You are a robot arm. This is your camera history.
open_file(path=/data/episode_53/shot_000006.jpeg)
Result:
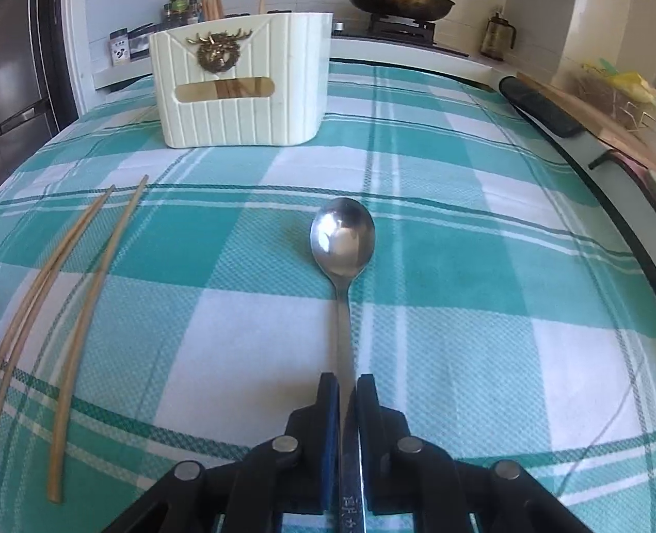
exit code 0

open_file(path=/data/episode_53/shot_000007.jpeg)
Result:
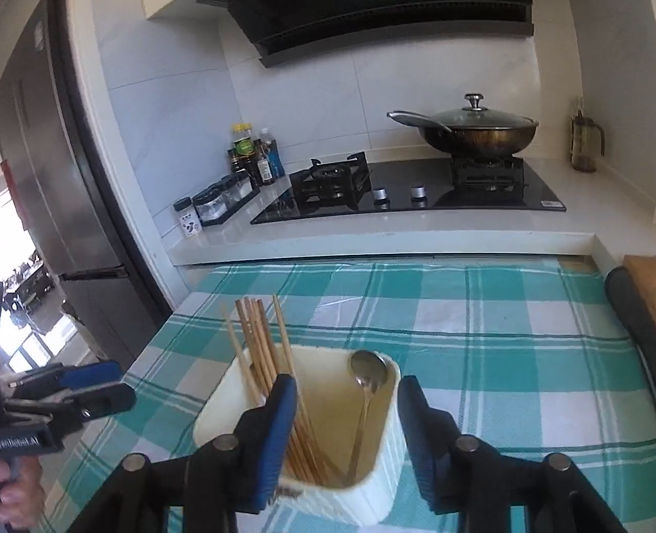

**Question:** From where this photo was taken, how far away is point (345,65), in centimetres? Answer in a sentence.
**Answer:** From the viewpoint of this photo, point (345,65) is 94 cm away.

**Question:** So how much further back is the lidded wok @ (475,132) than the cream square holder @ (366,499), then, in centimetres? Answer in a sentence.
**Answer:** With the cream square holder @ (366,499) set to zero depth, the lidded wok @ (475,132) sits at 41 cm.

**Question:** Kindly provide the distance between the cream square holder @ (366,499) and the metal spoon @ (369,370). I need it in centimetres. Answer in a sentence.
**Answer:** In the real scene, the cream square holder @ (366,499) and the metal spoon @ (369,370) are separated by 11 cm, point to point.

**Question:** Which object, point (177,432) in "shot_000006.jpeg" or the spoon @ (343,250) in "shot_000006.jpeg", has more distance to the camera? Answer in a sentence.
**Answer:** Of point (177,432) in "shot_000006.jpeg" and the spoon @ (343,250) in "shot_000006.jpeg", the more remote from the camera is the spoon @ (343,250) in "shot_000006.jpeg".

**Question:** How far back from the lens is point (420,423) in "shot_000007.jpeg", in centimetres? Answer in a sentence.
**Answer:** Relative to the camera, point (420,423) in "shot_000007.jpeg" sits at a depth of 8 cm.

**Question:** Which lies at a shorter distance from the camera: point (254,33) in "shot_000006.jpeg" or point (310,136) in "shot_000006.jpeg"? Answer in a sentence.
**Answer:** From the camera's viewpoint, the closer of point (254,33) in "shot_000006.jpeg" and point (310,136) in "shot_000006.jpeg" is point (254,33) in "shot_000006.jpeg".

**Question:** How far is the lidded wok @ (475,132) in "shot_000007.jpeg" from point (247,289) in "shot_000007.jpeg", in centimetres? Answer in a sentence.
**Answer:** A straight line from the lidded wok @ (475,132) in "shot_000007.jpeg" to point (247,289) in "shot_000007.jpeg" would be 59 cm long.

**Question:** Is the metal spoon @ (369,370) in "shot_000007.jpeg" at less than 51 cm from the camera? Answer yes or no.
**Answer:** Yes

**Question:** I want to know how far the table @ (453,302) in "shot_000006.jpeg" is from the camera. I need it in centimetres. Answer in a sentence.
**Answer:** Seen from the camera, the table @ (453,302) in "shot_000006.jpeg" lies at a depth of 16 cm.

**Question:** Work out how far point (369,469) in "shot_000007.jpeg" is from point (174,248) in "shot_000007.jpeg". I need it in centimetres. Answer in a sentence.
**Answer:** The distance separating point (369,469) in "shot_000007.jpeg" and point (174,248) in "shot_000007.jpeg" is roughly 83 cm.

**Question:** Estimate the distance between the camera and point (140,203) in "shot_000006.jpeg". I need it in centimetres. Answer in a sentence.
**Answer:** Point (140,203) in "shot_000006.jpeg" lies at roughly 21 cm from the camera.

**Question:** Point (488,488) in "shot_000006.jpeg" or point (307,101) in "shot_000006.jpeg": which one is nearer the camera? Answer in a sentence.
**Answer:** Of point (488,488) in "shot_000006.jpeg" and point (307,101) in "shot_000006.jpeg", the shallower in depth is point (488,488) in "shot_000006.jpeg".

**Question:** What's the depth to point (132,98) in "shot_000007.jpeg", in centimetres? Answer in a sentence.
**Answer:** The picture puts point (132,98) in "shot_000007.jpeg" at a depth of 66 cm.

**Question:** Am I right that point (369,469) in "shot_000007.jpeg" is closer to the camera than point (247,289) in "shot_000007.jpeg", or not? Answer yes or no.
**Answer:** Yes

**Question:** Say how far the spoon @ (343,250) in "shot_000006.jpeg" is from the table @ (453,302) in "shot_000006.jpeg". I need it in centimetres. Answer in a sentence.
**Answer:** The vector from the spoon @ (343,250) in "shot_000006.jpeg" to the table @ (453,302) in "shot_000006.jpeg" has a length of 6 cm.

